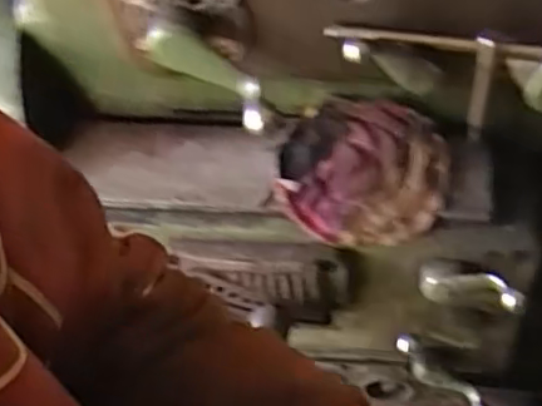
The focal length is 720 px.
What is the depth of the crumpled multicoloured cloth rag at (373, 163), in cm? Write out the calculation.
Endpoints: (277, 172), (450, 172)
Physical size ≈ 19.3 cm
Size in the image = 450 - 277 = 173 px
Distance from the camera = focal length * physical size / size in the image = 720 * 19.3 / 173 = 80.3 cm
